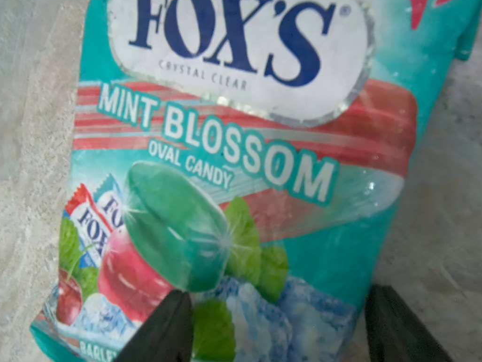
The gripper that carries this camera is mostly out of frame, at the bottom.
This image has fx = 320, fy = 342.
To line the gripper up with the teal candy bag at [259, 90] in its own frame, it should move 0.007 meters left and 0.067 meters up.
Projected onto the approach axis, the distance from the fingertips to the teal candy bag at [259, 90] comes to 0.021 meters.
